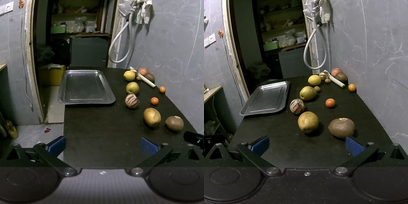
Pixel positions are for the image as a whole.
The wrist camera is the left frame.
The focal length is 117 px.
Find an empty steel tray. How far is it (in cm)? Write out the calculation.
Position in the image: (86, 87)
Opposite edges: (59, 87), (109, 86)
Size in the image = sqrt((109 - 59)^2 + (87 - 86)^2) = 50 px
Actual size: about 21.0 cm
Depth = focal length * actual size / size in the image = 117 * 21.0 / 50 = 49.1 cm
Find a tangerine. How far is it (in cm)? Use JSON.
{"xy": [154, 101], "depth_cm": 43.6}
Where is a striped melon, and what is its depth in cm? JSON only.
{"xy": [131, 100], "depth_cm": 38.5}
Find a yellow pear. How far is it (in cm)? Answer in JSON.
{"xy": [152, 117], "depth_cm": 32.2}
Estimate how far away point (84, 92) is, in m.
0.460
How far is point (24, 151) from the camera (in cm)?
7.3
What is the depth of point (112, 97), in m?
0.429
